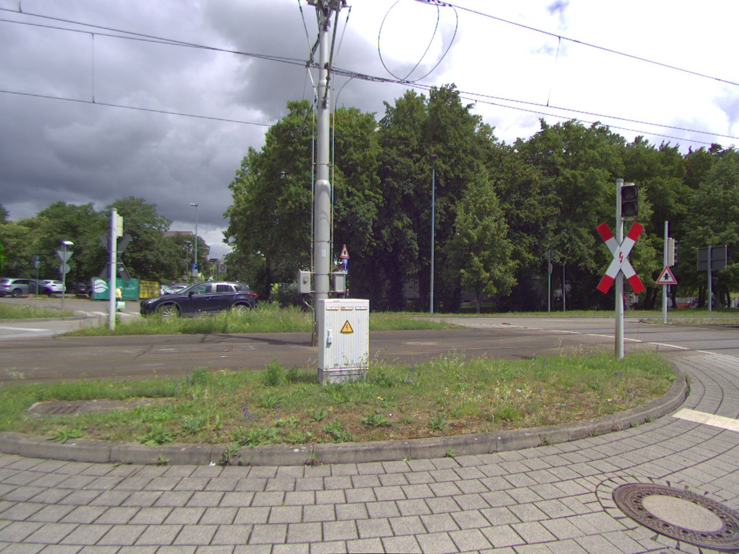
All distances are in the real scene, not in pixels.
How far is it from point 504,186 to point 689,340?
19.5 m

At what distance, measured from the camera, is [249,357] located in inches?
323

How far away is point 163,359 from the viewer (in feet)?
26.2

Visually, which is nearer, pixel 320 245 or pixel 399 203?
pixel 320 245

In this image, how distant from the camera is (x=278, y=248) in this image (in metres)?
36.3

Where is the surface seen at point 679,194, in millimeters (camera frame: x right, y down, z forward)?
(26063, -6651, 37792)

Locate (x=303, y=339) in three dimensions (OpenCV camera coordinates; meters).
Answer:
(-1.59, 1.45, 10.96)

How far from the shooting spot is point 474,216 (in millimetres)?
26602

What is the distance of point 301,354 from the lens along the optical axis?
854 centimetres

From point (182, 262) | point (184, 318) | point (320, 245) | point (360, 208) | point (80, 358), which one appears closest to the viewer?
point (80, 358)

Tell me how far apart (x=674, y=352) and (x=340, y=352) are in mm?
7787

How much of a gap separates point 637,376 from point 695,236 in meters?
31.8

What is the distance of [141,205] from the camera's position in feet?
139

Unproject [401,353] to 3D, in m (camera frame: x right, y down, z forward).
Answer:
(0.62, 1.44, 8.86)

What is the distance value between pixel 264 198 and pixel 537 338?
66.3 feet

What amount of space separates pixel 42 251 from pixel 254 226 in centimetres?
2443

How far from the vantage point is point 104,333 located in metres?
11.9

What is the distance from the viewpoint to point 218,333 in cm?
1232

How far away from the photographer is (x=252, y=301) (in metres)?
15.6

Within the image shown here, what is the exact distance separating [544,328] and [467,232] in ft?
42.0

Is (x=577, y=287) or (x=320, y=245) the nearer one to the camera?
(x=320, y=245)

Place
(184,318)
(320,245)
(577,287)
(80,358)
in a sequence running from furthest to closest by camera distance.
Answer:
(577,287)
(184,318)
(320,245)
(80,358)

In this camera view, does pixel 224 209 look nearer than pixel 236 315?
No
